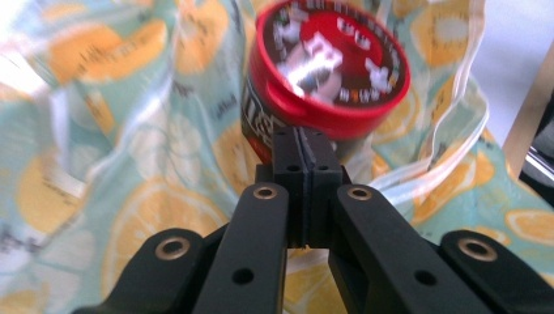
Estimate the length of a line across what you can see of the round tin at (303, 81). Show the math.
True size ≈ 6.4 cm
Edges: (246, 81), (409, 81)
Size in the image = 409 - 246 = 163 px
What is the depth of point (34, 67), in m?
0.101
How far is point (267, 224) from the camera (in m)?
0.063
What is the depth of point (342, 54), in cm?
10.6
